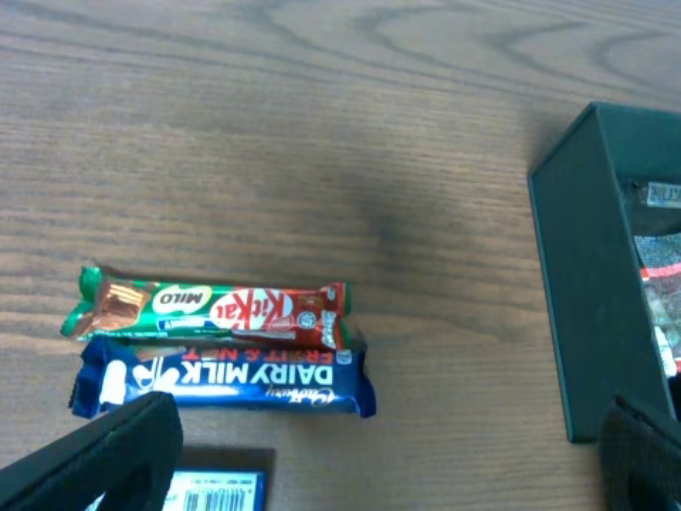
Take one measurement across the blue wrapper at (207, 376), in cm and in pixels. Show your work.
Physical size ≈ 13.6 cm
Edge pixels: (77, 377), (366, 376)
Apparent size = √((366 − 77)² + (377 − 376)²) = 289 px
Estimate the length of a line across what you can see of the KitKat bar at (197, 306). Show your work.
Physical size ≈ 13.2 cm
Edge pixels: (79, 303), (346, 312)
Apparent size = √((346 − 79)² + (312 − 303)²) = 267 px
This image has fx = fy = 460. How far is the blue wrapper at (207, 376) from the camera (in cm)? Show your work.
Depth = focal length × physical size ÷ apparent size = 460 × 13.6 ÷ 289 = 21.6 cm
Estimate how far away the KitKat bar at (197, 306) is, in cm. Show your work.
Depth = focal length × physical size ÷ apparent size = 460 × 13.2 ÷ 267 = 22.7 cm
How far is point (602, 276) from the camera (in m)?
0.24
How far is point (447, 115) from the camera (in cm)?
34.0
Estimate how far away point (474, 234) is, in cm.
30.4
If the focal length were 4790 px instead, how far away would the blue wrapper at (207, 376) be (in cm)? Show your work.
Depth = focal length × physical size ÷ apparent size = 4790 × 13.6 ÷ 289 = 225.4 cm
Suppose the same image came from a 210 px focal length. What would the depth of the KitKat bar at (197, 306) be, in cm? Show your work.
Depth = focal length × physical size ÷ apparent size = 210 × 13.2 ÷ 267 = 10.4 cm
